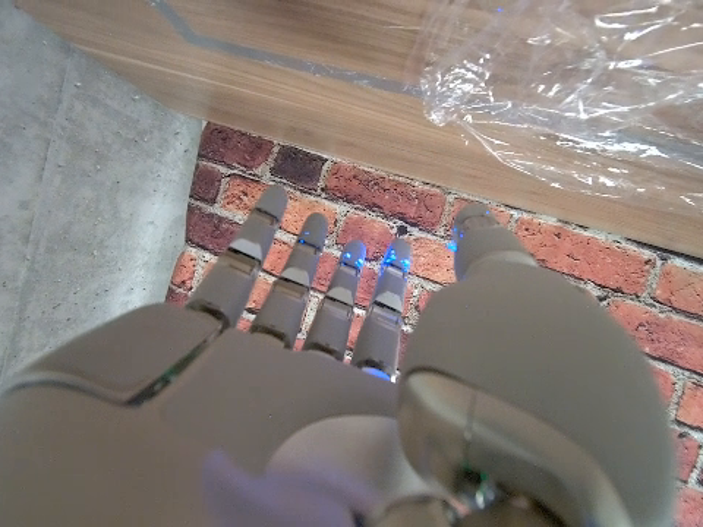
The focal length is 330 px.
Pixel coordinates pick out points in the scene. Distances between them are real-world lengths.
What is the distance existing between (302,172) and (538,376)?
0.525 metres

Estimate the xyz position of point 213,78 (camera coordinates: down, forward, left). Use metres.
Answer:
(-0.187, 0.363, 0.152)

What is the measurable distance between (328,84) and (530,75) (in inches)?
6.43

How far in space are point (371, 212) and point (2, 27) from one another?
0.456 m

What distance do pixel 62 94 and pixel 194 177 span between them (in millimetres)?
184

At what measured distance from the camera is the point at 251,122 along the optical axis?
0.487 meters

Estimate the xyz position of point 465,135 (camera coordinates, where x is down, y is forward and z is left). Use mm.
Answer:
(-109, 307, -105)

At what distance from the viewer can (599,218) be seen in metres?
0.421

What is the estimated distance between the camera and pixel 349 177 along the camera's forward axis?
52.3 cm

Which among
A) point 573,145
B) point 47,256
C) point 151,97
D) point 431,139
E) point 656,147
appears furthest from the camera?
point 151,97

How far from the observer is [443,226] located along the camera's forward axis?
1.641ft

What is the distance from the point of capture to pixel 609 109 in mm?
210

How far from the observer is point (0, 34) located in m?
0.343

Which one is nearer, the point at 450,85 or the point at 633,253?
the point at 450,85

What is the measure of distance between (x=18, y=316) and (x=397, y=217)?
537mm

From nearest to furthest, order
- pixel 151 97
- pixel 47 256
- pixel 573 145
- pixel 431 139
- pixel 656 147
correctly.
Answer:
pixel 656 147, pixel 573 145, pixel 431 139, pixel 47 256, pixel 151 97

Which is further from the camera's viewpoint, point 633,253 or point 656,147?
point 633,253

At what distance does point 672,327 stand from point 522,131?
0.404 metres

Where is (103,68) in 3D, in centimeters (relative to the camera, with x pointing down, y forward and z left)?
(-24.6, 44.9, 33.9)

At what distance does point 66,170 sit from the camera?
43.9 cm

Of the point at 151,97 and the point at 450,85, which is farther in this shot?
the point at 151,97

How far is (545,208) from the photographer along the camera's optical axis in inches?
17.57

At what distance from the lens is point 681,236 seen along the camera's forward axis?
1.289 ft
